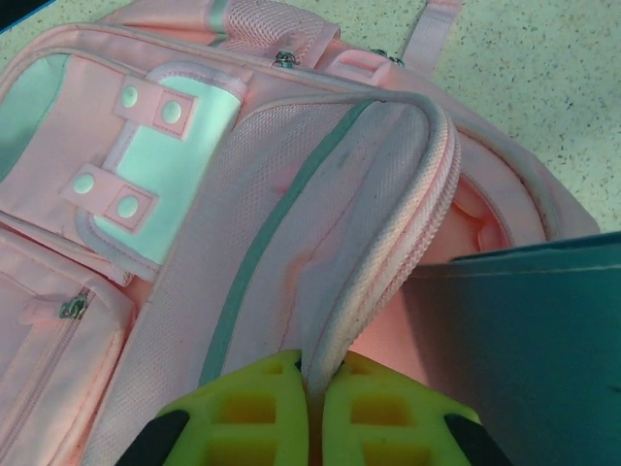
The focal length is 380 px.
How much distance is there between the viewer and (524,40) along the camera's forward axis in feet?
0.97

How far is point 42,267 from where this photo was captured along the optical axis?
0.21 m

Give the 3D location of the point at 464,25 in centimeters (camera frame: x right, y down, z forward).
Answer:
(12.5, -16.8, 30.5)

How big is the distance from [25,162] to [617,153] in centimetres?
40.0

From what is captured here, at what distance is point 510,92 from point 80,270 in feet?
1.05

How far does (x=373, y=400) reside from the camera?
0.229ft

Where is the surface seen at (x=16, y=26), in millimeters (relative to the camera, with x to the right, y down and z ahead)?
(-277, -193, 352)

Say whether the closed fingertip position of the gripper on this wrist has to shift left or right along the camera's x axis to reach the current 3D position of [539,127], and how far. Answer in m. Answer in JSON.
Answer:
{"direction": "right", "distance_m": 0.172}

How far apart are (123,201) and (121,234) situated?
0.73 inches

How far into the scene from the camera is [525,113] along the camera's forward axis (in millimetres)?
285

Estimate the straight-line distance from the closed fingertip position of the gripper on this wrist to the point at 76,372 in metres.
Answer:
0.15

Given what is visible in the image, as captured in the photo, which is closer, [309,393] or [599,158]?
[309,393]

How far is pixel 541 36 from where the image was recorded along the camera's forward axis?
0.30 m

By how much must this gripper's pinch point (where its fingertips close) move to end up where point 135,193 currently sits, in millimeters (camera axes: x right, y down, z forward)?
(-98, -56, 115)

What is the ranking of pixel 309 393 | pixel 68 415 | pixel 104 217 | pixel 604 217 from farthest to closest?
1. pixel 604 217
2. pixel 104 217
3. pixel 68 415
4. pixel 309 393

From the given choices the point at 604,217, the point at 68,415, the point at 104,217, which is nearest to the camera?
the point at 68,415

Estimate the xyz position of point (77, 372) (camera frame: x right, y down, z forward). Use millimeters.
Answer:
(-114, 68, 183)

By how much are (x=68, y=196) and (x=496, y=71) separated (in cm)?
31.4

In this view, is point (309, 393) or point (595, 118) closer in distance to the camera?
point (309, 393)

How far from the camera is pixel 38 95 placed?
0.797 ft

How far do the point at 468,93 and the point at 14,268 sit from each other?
328 mm

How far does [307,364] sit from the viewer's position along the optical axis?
79 mm

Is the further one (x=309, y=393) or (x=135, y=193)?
(x=135, y=193)

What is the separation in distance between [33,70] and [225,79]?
144 mm

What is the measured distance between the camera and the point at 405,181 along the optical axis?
3.55 inches

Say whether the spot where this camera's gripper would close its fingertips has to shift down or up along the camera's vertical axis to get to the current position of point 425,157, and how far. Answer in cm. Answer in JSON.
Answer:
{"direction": "up", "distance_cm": 5.2}

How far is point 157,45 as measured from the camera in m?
0.22
